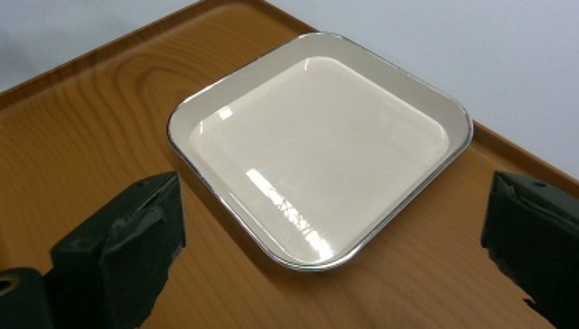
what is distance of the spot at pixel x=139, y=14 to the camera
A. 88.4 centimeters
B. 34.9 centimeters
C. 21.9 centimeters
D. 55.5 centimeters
B. 34.9 centimeters
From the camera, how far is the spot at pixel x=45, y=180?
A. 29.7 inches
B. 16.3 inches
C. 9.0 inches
C. 9.0 inches
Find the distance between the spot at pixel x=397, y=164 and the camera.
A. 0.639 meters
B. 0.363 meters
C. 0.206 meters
C. 0.206 meters
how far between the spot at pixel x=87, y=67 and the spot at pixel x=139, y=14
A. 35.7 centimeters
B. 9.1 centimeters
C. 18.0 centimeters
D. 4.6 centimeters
B. 9.1 centimeters
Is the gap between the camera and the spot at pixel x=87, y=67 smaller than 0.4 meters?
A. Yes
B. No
A. Yes
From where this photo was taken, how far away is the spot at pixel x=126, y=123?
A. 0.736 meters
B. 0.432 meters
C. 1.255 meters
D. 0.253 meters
D. 0.253 meters
